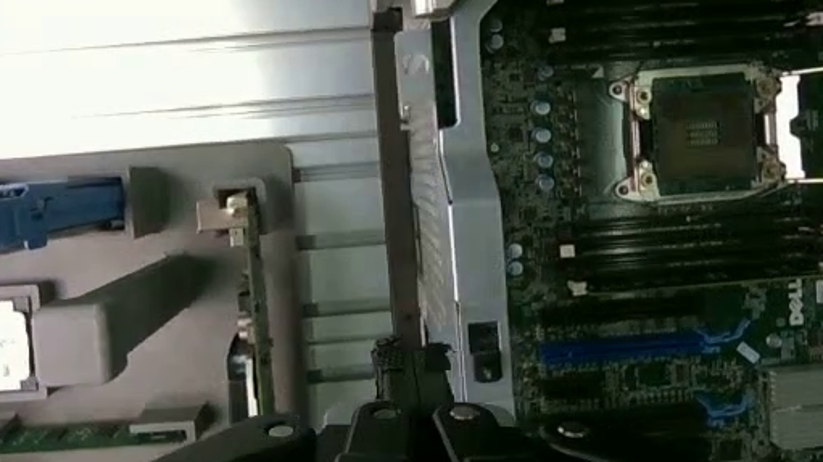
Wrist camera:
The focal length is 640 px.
* **width (the square chip at (704, 115)):** 5.9 centimetres
* **the square chip at (704, 115) camera distance:** 35.2 centimetres
